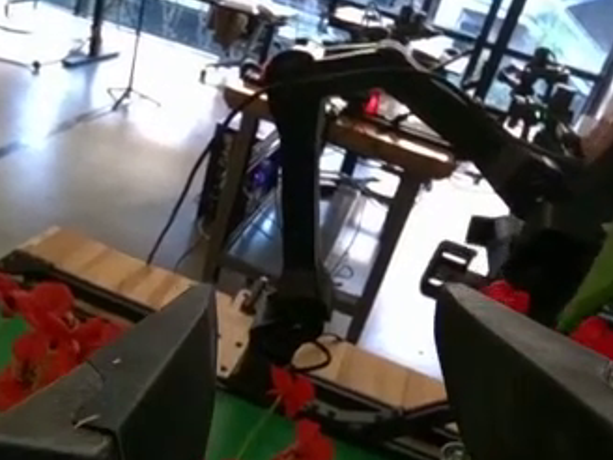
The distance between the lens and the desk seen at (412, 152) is 1.86m.
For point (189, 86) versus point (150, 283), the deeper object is point (189, 86).
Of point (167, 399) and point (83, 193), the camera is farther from point (83, 193).
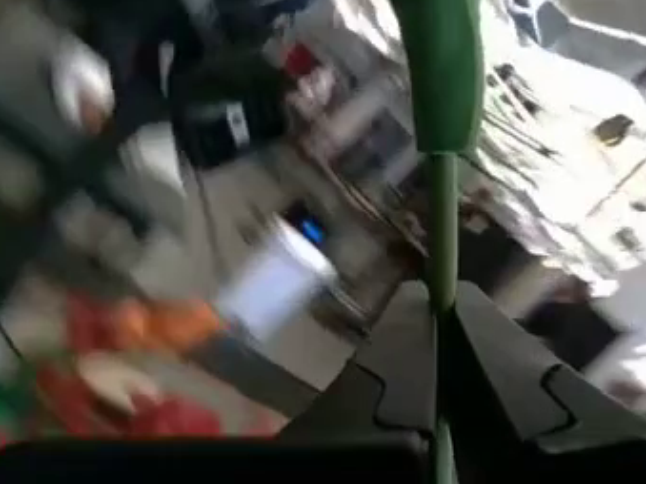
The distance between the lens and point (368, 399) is 0.07m.
